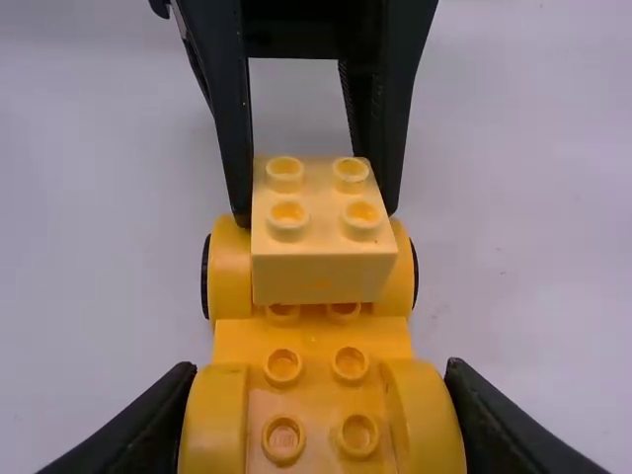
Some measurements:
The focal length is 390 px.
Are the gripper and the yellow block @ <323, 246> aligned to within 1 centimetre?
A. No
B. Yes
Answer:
A
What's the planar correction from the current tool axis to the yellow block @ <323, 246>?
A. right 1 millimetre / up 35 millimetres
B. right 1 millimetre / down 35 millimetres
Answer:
A
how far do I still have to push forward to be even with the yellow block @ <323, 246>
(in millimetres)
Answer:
6 millimetres.
